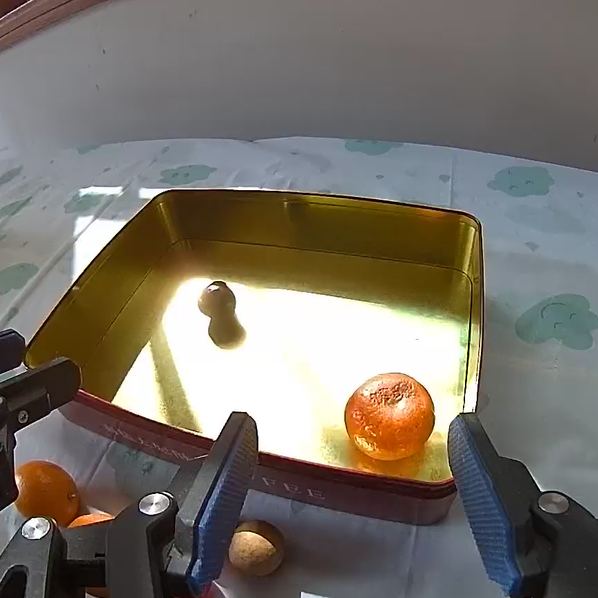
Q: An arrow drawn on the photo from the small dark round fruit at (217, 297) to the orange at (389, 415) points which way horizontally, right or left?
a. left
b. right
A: b.
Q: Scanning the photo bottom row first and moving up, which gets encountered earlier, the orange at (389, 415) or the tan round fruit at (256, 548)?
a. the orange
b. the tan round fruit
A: b.
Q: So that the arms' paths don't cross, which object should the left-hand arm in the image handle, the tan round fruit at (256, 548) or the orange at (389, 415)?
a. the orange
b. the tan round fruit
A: b.
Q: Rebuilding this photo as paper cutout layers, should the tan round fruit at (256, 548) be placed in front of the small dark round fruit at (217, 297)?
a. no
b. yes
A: b.
